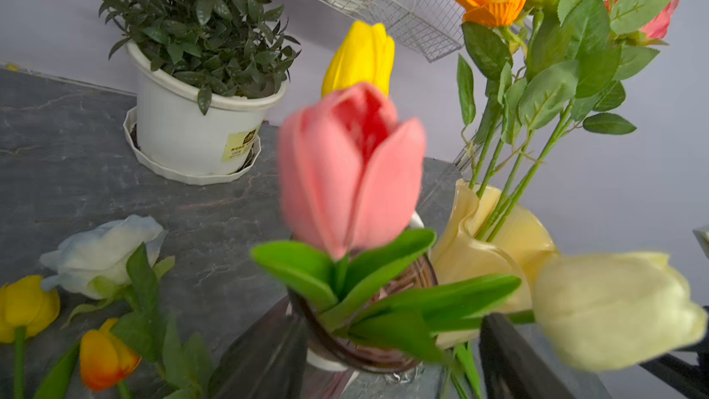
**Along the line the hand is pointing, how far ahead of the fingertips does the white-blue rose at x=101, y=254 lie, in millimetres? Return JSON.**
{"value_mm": 113}

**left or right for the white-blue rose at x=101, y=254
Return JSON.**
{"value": "left"}

